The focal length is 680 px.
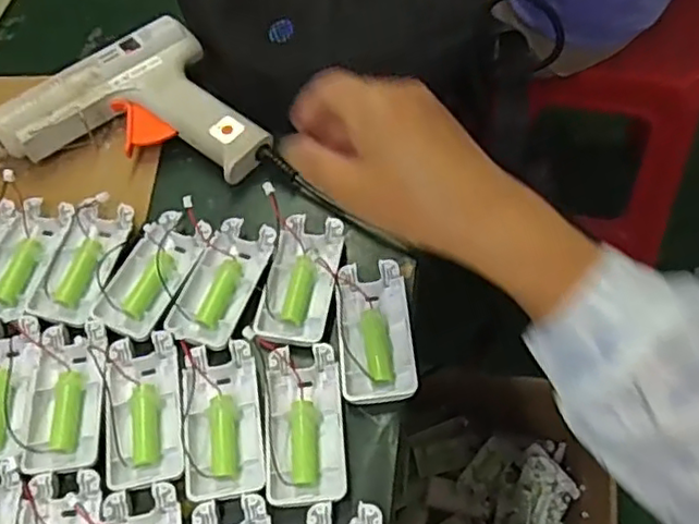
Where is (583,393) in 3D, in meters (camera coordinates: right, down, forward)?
(0.113, 0.064, 0.328)

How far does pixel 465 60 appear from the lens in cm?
47.5

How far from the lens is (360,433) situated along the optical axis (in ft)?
1.352

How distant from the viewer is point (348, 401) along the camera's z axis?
0.410 meters

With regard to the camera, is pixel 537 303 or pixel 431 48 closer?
pixel 537 303

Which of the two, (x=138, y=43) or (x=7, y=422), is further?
(x=138, y=43)

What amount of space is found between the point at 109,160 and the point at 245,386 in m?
0.223

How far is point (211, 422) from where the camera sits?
407 mm

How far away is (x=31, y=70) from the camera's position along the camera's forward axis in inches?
23.56

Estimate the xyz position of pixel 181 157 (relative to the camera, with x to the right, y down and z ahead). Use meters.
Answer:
(-0.131, -0.082, 0.530)

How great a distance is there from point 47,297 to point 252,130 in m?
0.185

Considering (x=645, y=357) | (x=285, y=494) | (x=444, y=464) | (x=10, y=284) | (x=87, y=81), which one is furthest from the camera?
(x=444, y=464)

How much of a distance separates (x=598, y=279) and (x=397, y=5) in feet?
0.928

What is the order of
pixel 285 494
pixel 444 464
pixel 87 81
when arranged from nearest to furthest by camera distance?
pixel 285 494 < pixel 87 81 < pixel 444 464

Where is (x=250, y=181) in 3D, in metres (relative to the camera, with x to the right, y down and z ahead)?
(-0.074, -0.061, 0.511)

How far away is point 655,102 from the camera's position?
2.965 feet

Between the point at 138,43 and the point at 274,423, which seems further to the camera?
the point at 138,43

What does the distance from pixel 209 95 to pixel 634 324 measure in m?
0.354

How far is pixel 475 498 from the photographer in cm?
94.3

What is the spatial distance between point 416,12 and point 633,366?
30.4 centimetres

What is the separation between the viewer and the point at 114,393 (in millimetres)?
419

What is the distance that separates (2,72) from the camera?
59.6cm

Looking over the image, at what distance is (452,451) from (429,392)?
89 mm
